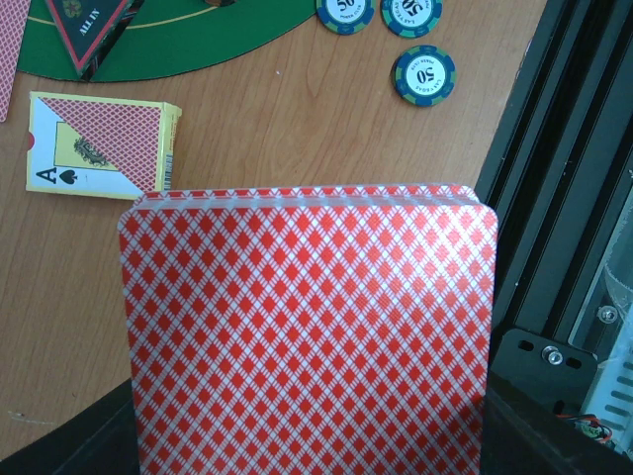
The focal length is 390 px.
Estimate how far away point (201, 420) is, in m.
0.07
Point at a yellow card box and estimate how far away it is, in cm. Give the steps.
Position in the image: (104, 147)
Endpoints: (30, 141), (172, 153)
Apparent size = √((172 - 30)² + (153 - 141)²) = 143 px
Actual size ≈ 9.1 cm
Depth = focal length × actual size / apparent size = 390 × 9.1 / 143 = 24.8 cm
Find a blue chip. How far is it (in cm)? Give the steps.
Position in the image: (346, 17)
Endpoints: (319, 17), (372, 17)
Apparent size = 372 - 319 = 53 px
Actual size ≈ 3.5 cm
Depth = focal length × actual size / apparent size = 390 × 3.5 / 53 = 25.8 cm
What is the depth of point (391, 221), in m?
0.07
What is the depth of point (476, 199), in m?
0.07
